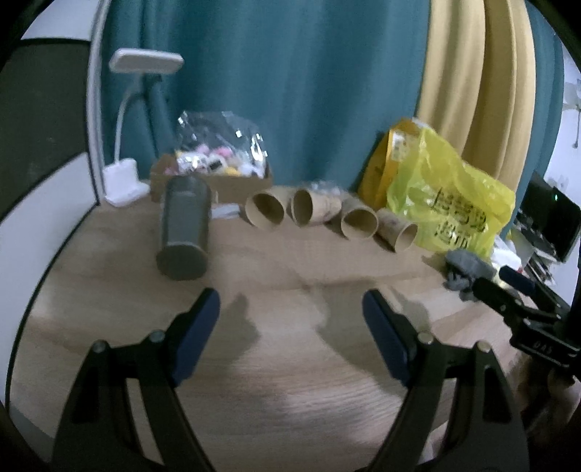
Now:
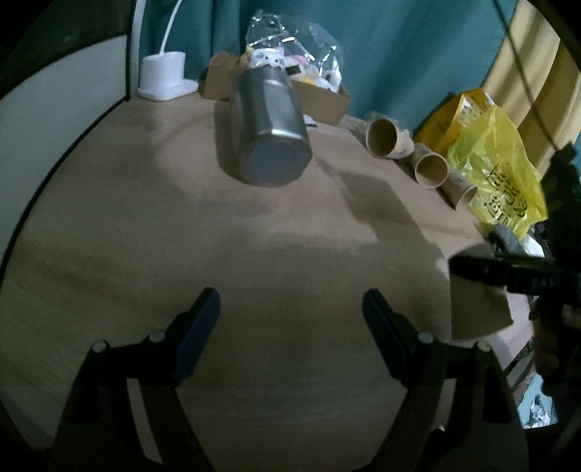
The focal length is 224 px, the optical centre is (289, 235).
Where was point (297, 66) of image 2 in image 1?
[218, 161]
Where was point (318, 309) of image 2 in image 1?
[212, 369]
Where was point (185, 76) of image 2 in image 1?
[140, 179]
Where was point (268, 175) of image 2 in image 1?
[182, 273]
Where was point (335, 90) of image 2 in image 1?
[259, 172]
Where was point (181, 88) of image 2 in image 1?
[136, 193]
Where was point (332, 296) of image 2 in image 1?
[225, 360]
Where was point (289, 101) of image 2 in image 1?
[195, 209]
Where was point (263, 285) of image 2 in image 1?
hidden
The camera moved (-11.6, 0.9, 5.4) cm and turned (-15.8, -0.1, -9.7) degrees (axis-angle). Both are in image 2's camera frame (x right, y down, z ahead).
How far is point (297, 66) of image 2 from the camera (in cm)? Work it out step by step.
Same point in image 1: (218, 161)
Lens distortion: too large to triangulate
Estimated depth ≈ 29.5 cm
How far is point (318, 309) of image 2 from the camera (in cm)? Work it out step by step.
Same point in image 1: (212, 369)
Lens distortion: too large to triangulate
Estimated depth ≈ 16.1 cm
